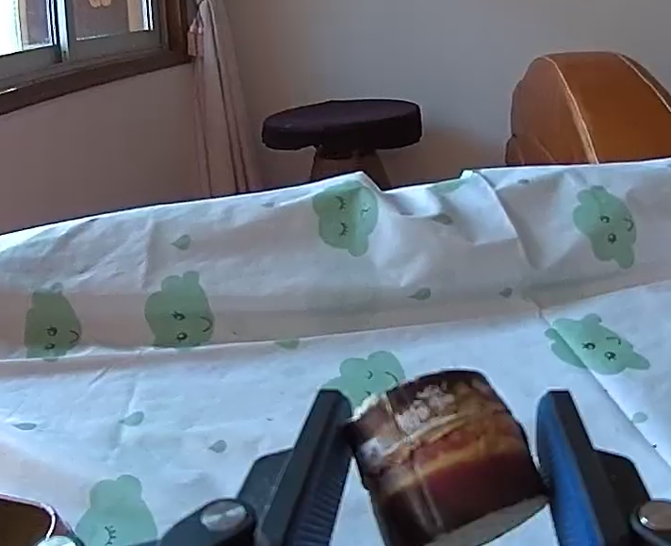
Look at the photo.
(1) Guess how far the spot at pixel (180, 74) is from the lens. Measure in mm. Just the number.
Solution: 2141
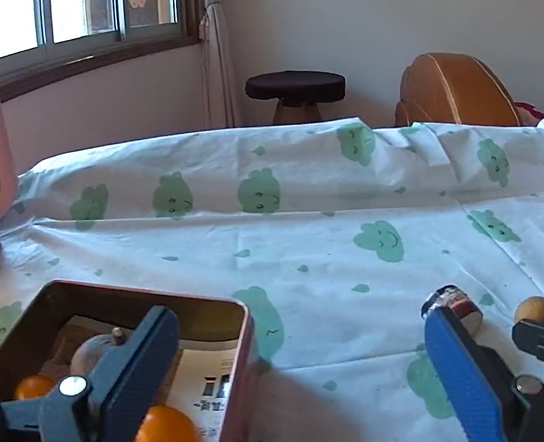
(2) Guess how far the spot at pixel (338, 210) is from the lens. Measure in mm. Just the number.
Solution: 364
